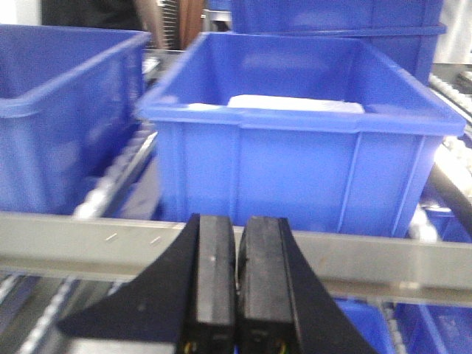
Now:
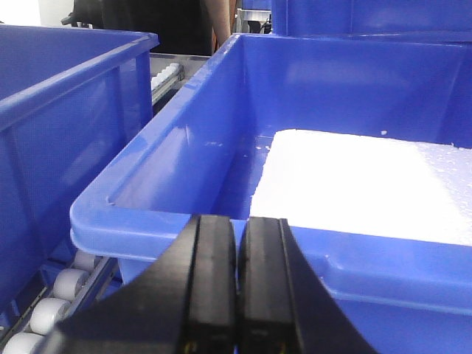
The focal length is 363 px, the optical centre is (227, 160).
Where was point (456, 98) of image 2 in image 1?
[353, 75]
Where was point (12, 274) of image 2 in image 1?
[78, 172]
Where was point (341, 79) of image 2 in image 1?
[279, 63]
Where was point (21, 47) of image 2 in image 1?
[48, 41]
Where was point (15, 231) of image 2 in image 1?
[80, 147]
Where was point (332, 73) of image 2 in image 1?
[273, 59]
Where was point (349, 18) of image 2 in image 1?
[282, 20]
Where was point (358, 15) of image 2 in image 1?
[288, 18]
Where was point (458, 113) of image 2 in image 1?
[354, 84]
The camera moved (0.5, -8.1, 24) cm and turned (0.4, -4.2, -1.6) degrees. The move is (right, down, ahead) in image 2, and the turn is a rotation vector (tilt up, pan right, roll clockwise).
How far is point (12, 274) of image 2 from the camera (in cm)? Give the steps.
Same point in image 1: (78, 172)
Lens distortion: small
Without the rotation = (78, 172) rotated by (-0.4, 4.2, 1.6) degrees = (108, 170)
Parallax in y = 170 - 274 = -104 px
Pixels from centre = 170 - 160 = 10 px
Depth = (focal length * move down - pixels from centre * move ahead) / parallax = (363 * (-8.1) - 10 * 24) / (-104) = (-2940.3 - 240) / (-104) = -3180.3 / (-104) = 30.6 cm
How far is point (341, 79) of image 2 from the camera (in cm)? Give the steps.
Same point in image 1: (279, 63)
Lens distortion: small
Without the rotation = (279, 63) rotated by (-0.4, 4.2, 1.6) degrees = (309, 66)
Parallax in x = 309 - 341 = -32 px
Pixels from centre = 309 - 227 = 82 px
Depth = (focal length * move right - pixels from centre * move ahead) / parallax = (363 * 0.5 - 82 * 24) / (-32) = (181.5 - 1968) / (-32) = -1786.5 / (-32) = 55.8 cm
